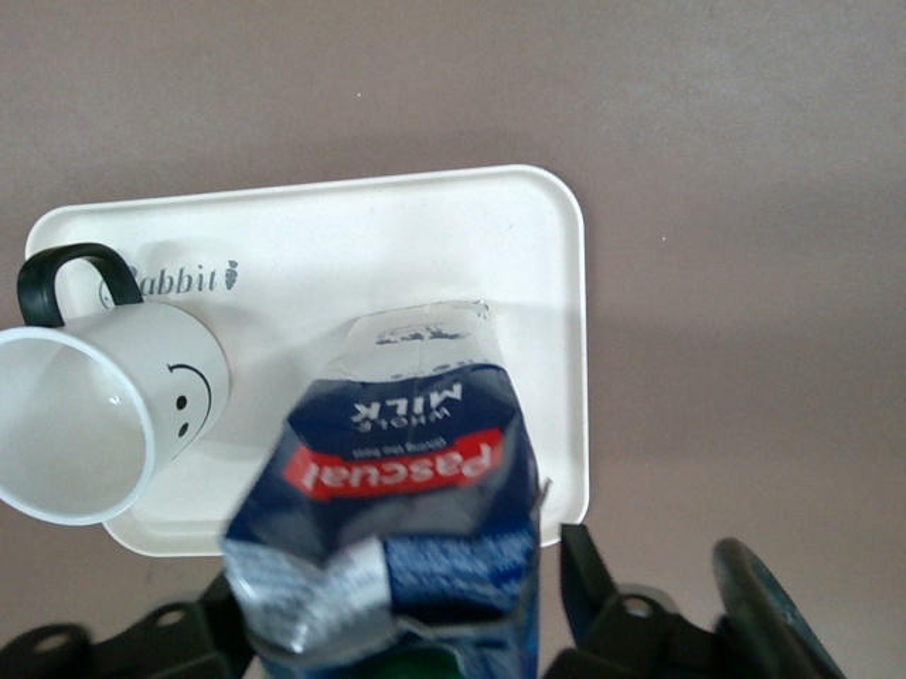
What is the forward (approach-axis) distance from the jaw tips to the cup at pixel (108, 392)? approx. 12.6 centimetres
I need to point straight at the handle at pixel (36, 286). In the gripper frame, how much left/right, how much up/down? 17.5 centimetres to the left; 7.5 centimetres up
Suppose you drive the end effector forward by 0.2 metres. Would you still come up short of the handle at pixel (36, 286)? no
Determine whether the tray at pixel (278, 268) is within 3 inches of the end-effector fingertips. no
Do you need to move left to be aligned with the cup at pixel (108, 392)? yes
